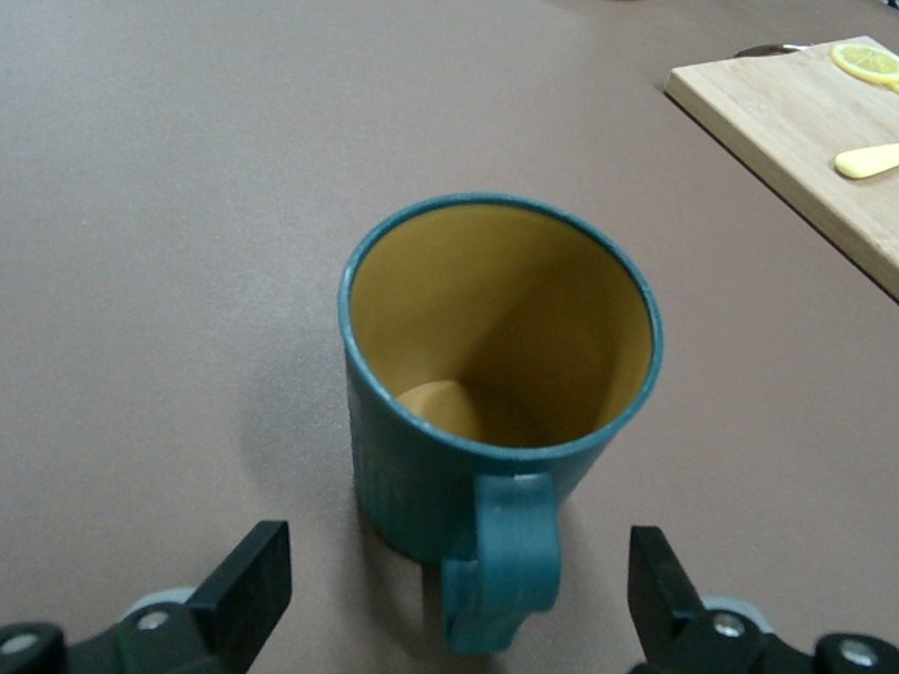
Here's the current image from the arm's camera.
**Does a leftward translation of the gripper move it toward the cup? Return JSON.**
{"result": false}

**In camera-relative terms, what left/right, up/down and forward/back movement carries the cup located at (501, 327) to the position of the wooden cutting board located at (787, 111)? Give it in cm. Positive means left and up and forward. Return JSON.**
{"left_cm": -20, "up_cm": 15, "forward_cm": 19}

